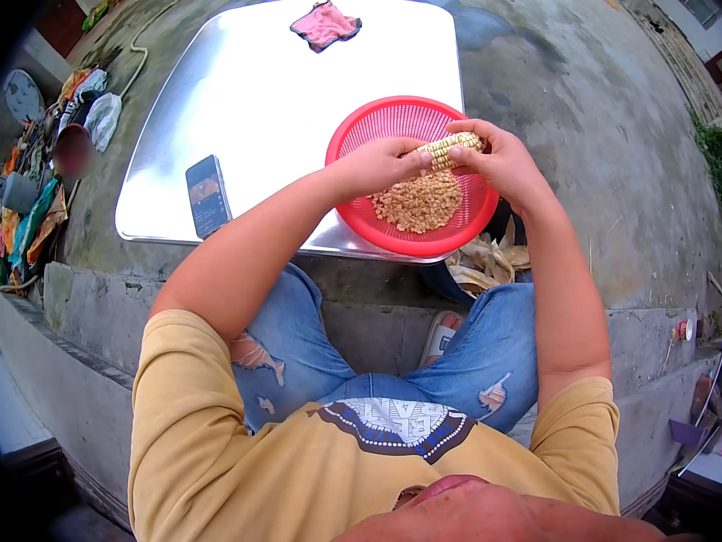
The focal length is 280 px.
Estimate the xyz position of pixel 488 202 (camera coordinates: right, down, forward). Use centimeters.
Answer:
(18.5, -10.0, 36.5)

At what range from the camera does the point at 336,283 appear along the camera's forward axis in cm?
96.9

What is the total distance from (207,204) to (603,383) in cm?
66.2

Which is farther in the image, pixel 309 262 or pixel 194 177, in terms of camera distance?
pixel 309 262

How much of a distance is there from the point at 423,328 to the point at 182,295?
0.639 m

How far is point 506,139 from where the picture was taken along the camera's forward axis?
265 millimetres

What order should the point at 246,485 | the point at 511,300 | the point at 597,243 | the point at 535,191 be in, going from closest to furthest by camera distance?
the point at 246,485
the point at 535,191
the point at 511,300
the point at 597,243

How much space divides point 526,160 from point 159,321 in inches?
16.38

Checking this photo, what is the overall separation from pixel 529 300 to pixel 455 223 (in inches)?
6.88

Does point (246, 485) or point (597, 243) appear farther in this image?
point (597, 243)

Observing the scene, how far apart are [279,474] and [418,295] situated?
0.844m

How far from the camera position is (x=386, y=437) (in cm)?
24.0

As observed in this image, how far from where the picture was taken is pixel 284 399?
0.358 metres

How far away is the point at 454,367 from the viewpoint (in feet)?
1.312

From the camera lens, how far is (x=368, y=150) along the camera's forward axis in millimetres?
300

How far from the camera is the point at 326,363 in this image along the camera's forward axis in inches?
15.95

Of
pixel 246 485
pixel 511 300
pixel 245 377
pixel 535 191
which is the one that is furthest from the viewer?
pixel 511 300

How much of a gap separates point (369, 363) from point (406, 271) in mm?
368

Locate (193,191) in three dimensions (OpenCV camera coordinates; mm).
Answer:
(-323, -148, 447)

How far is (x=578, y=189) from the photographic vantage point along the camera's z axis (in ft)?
3.158

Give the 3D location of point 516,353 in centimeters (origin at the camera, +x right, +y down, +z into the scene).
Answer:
(21.6, 11.8, 33.4)

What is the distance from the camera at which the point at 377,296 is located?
959 mm

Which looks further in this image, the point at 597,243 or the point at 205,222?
the point at 597,243
